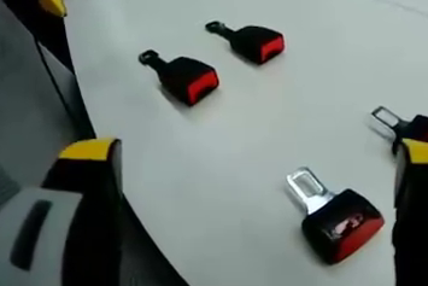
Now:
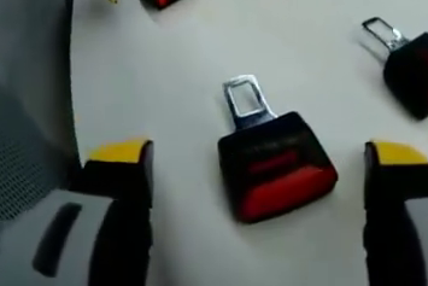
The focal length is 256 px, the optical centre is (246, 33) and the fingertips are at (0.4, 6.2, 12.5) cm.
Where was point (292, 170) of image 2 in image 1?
[360, 224]
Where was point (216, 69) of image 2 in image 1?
[267, 163]
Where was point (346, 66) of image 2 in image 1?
[365, 148]
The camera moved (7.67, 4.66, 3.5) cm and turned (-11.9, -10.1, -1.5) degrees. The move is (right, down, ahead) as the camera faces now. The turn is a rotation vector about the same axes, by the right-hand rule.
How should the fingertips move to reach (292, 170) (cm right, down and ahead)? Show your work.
Match in image 1: (360, 224)
Lens distortion: too large to triangulate
Depth: about 9.9 cm
Right of the camera: about 2.0 cm
Down from the camera: about 6.0 cm
From the fingertips = (right, down, depth) - fingertips = (2.0, 6.0, 9.9) - (0.4, 6.2, 12.5) = (1.6, -0.2, -2.6) cm
Would the fingertips close on that exact spot? maybe
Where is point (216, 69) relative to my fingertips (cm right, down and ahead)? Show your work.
Match in image 1: (267, 163)
Lens distortion: large, but it has little effect on this depth
Corrected for the turn = (267, 163) rotated by (11.9, 10.1, 1.5) degrees = (308, 105)
Shift in x = 308 - 216 = 92 px
Pixels from centre = 308 - 246 = 62 px
Depth = (focal length * move right - pixels from centre * move ahead) / shift = (256 * 7.67 - 62 * 3.5) / 92 = (1963.52 - 217) / 92 = 1746.52 / 92 = 19.0 cm
Right of the camera = (x - centre x) * depth / focal length = (216 - 246) * 19.0 / 256 = -2.2 cm
Down from the camera = (y - centre y) * depth / focal length = (69 - 33) * 19.0 / 256 = 2.7 cm
From the fingertips = (right, down, depth) - fingertips = (-2.2, 2.7, 19.0) - (0.4, 6.2, 12.5) = (-2.6, -3.5, 6.5) cm
Would the fingertips close on that exact spot? no
